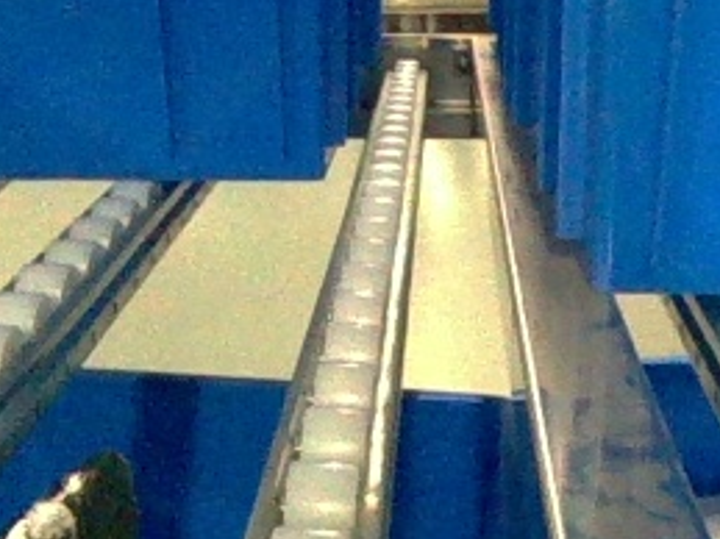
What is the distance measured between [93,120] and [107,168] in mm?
29

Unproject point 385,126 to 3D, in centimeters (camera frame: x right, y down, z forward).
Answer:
(1.9, -10.9, 84.1)

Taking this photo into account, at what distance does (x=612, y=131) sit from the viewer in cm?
39.2

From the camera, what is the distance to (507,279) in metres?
0.461

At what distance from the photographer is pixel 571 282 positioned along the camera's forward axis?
16.84 inches

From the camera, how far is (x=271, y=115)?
2.150 feet

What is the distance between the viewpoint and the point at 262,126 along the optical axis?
659 mm

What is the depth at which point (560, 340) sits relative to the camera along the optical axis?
379 mm

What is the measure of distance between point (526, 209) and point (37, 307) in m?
0.219

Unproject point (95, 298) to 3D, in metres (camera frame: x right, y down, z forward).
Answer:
(-0.125, 0.013, 0.556)

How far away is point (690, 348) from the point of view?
0.485 meters

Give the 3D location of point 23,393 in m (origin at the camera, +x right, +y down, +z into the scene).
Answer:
(-0.135, 0.050, 0.477)

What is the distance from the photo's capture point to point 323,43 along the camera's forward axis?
640 mm

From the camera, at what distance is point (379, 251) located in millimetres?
567

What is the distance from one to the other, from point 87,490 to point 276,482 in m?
0.275

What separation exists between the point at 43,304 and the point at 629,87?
10.71 inches
